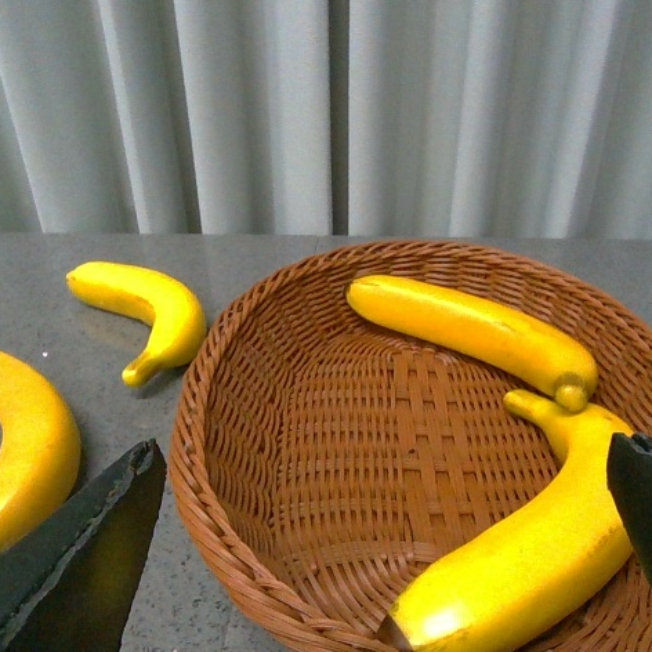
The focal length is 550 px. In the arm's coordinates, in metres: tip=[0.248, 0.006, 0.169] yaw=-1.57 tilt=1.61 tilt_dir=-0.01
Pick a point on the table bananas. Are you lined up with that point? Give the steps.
Table bananas: pixel (152, 304)
Going straight down, the gripper lands: below the image
Offset right in the image ≈ -0.141 m
Offset up in the image ≈ 0.297 m
Image right, in the arm's axes = (cos(yaw), sin(yaw)) = (cos(-1.57), sin(-1.57)) = (0.001, -1.000)
Image up, in the arm's axes = (-sin(yaw), cos(yaw)) = (1.000, 0.001)
Move = offset right × image right + offset up × image up = -0.141 × (0.001, -1.000) + 0.297 × (1.000, 0.001) = (0.297, 0.141) m
Goal = tip + move = (0.248, 0.006) + (0.297, 0.141) = (0.545, 0.147) m
Length of the move = √(0.297² + 0.141²) = 0.329 m
Lined up (within 0.02 m)? 0.329 ≥ 0.02, so no
